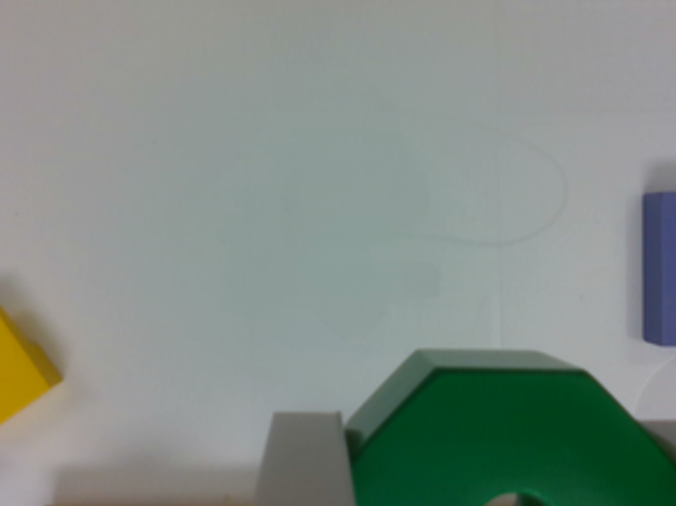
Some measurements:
camera proximity the surface at 237,78 vs the surface at 388,433 = surface at 388,433
the surface at 514,14 z distance from camera (cm) = 36.9
the surface at 635,383 camera depth (cm) = 37.6
depth reading for the surface at 305,220 (cm) = 36.7
3D distance between the surface at 388,433 and the surface at 101,259 (cm) = 28.9
the surface at 585,282 z distance from camera (cm) = 37.4
point-to-point distance the surface at 635,383–the surface at 237,78 (cm) = 26.3
